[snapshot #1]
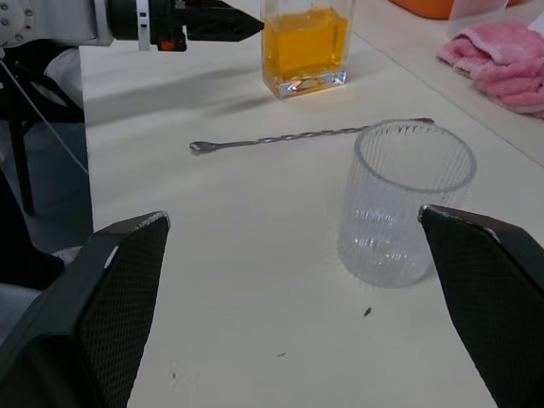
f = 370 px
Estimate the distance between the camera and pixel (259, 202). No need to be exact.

~31 centimetres

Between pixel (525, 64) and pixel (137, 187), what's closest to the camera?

Pixel (137, 187)

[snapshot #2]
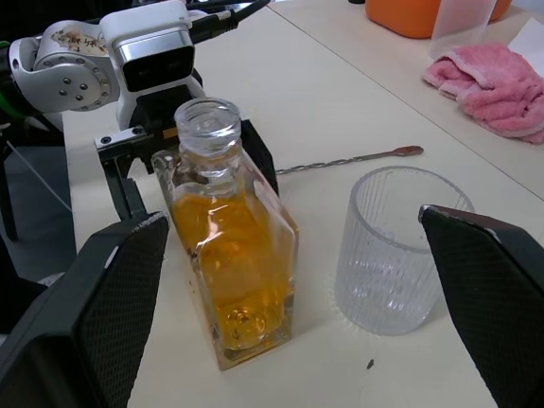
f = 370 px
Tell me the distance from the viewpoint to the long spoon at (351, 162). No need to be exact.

~37 centimetres

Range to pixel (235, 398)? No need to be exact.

~22 centimetres

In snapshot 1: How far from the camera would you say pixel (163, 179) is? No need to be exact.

~33 centimetres

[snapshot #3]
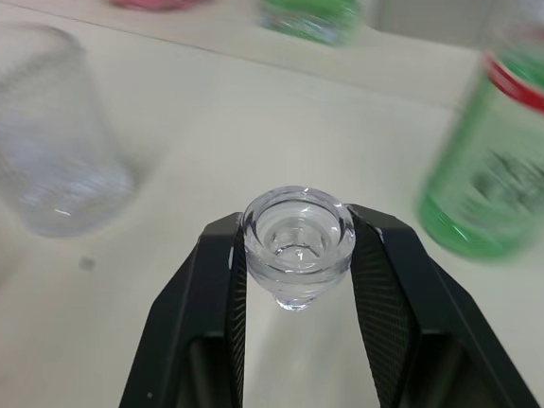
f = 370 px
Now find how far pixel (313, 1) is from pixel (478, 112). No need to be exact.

~24 centimetres

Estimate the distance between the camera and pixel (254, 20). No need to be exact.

~39 centimetres

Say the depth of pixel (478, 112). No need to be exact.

~17 centimetres

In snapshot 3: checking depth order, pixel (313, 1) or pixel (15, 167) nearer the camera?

Pixel (15, 167)

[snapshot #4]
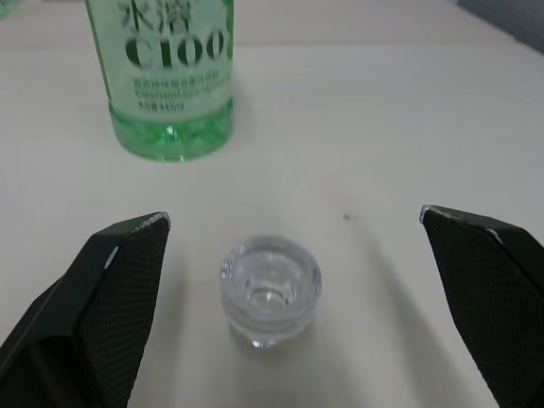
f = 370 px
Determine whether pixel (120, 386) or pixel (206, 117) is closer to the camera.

Pixel (120, 386)

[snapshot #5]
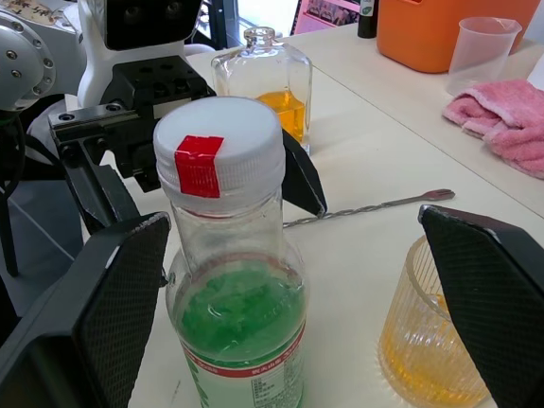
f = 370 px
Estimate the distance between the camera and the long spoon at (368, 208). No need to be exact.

~35 centimetres

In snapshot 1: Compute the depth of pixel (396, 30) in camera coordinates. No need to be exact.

~55 centimetres

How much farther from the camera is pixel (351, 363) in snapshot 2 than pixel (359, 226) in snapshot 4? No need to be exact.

9 centimetres

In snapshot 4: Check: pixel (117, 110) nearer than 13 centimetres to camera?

No

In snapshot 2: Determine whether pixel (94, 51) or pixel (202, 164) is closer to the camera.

Pixel (202, 164)

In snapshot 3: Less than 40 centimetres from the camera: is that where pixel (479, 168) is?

Yes

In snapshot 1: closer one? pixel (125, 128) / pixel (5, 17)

Pixel (5, 17)

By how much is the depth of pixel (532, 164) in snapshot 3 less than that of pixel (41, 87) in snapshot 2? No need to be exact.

10 centimetres

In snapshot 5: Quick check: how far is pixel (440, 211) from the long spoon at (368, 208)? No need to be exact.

~26 centimetres

